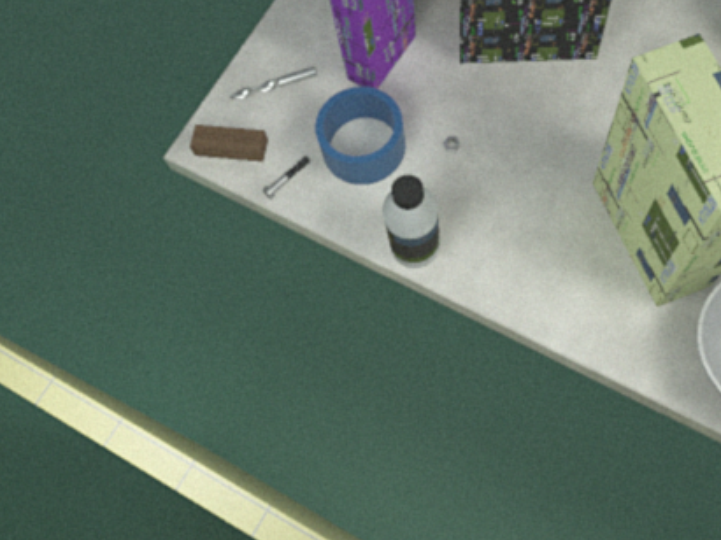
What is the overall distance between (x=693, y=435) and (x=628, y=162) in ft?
2.54

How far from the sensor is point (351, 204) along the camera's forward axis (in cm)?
88.3

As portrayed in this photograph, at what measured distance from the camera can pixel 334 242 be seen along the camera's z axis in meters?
0.87

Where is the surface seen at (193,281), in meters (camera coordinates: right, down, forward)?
(-0.318, 0.023, 1.554)

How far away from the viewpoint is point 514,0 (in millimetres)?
832

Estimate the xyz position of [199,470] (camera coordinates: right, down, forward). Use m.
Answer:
(-0.099, 0.124, 0.494)

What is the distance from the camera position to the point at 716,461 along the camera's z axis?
1.31 m

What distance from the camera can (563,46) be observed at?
2.936 ft

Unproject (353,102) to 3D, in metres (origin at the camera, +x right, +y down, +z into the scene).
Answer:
(-0.008, -0.182, 0.891)

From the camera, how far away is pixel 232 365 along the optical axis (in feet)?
4.86

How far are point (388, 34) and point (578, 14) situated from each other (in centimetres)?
20.0

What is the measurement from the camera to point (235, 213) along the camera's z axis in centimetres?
159.8

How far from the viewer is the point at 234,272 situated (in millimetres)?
1551

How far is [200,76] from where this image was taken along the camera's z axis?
172.9 cm
